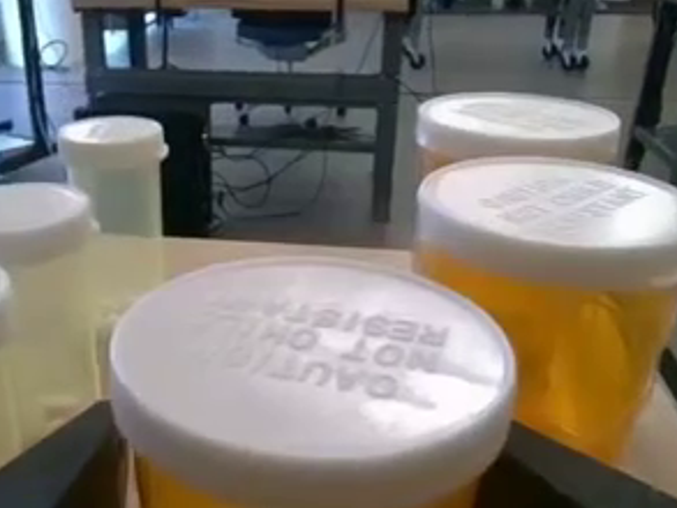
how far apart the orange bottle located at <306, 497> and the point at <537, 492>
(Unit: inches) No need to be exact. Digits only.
1

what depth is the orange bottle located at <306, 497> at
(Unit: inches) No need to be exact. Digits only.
3

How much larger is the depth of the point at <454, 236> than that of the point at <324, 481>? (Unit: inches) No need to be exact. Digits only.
2

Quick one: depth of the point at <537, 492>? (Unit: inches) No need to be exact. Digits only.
3

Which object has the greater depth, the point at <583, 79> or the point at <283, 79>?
point at <583, 79>

